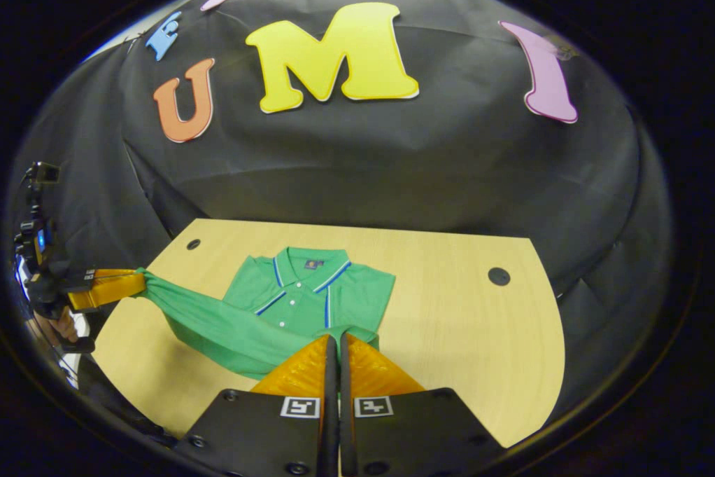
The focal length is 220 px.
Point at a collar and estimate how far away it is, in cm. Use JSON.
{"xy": [335, 258], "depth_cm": 50.3}
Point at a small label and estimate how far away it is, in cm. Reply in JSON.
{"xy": [372, 407], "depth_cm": 5.8}
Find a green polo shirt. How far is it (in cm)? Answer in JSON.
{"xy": [303, 295], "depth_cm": 43.6}
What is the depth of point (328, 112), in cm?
40.4
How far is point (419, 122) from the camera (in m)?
0.363
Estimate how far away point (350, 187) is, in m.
0.522
